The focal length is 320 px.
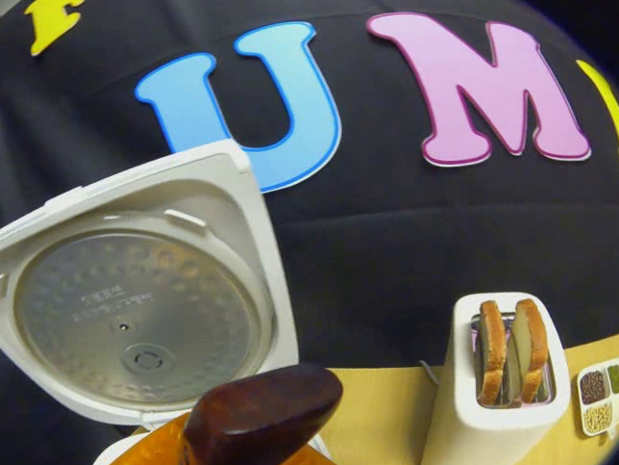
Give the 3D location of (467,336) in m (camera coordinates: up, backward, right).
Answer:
(-0.115, -0.291, 0.184)

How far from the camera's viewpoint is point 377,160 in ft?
1.454

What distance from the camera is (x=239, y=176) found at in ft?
0.516

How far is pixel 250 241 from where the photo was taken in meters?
0.178

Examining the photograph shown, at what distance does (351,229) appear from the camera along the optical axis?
0.475m

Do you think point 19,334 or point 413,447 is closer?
point 19,334

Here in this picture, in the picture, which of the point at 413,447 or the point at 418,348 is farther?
the point at 418,348

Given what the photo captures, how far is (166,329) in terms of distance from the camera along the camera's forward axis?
0.189 meters

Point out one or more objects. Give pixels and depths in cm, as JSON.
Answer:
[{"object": "lid", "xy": [137, 297], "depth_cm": 17.4}]

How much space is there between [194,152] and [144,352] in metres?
0.169

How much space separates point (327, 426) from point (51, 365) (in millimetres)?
362

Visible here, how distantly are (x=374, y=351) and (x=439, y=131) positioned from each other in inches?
17.24

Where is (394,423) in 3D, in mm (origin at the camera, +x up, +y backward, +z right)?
(-279, -340, 141)

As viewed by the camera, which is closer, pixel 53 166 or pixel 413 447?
pixel 413 447

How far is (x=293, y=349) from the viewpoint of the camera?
0.215 m

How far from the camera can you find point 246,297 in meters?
0.194

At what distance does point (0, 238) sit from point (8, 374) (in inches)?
26.25

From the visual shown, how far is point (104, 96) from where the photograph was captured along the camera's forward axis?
42.8cm
